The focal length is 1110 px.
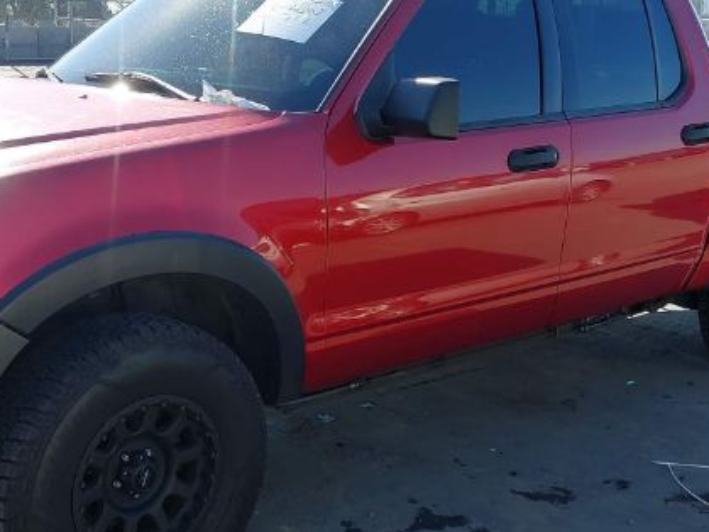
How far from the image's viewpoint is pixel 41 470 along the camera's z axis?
2.72 m

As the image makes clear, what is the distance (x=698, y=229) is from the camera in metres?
4.72

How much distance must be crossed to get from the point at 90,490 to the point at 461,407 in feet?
7.43

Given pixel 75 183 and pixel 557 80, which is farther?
pixel 557 80

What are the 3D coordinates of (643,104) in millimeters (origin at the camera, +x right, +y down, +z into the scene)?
(1125, -631, 4401)

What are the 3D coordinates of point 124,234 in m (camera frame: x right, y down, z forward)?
(-0.59, -0.08, 2.83)

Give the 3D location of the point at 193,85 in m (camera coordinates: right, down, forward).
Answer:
(-0.52, -0.59, 3.58)

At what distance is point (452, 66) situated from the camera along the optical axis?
372cm

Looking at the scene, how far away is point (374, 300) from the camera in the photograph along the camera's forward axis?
11.5 ft

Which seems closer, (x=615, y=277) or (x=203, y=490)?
(x=203, y=490)

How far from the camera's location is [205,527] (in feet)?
10.3

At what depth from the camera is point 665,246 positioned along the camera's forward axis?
4587 millimetres

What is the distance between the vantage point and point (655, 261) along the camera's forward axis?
457cm

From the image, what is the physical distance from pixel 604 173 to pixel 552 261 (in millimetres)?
389

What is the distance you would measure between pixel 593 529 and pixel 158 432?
1.57 metres

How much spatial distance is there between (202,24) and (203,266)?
118 cm

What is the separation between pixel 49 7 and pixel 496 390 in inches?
968

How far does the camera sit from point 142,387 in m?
2.86

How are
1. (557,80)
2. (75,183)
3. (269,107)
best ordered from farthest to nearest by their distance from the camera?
(557,80) > (269,107) > (75,183)

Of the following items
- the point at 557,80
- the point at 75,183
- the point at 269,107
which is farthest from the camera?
the point at 557,80

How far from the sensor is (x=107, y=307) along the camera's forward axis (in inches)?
121

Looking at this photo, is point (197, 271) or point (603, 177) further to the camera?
point (603, 177)

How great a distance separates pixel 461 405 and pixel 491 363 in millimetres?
595
